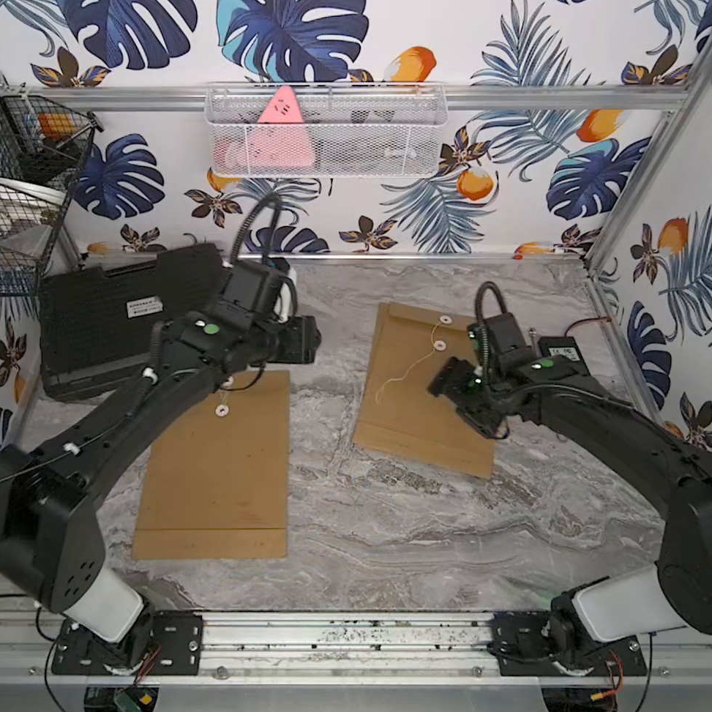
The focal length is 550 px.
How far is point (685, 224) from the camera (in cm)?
97.8
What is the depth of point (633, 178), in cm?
109.0
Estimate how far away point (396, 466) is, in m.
0.932
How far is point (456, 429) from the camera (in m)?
0.970
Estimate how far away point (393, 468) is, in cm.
93.0
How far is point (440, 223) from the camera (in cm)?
121.4
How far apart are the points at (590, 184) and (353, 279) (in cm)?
53.1
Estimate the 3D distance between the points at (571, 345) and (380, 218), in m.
0.467
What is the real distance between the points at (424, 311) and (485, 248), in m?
0.260
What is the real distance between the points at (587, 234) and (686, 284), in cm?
30.3
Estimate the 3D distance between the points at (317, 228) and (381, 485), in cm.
59.7
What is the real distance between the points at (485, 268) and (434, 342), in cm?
26.8
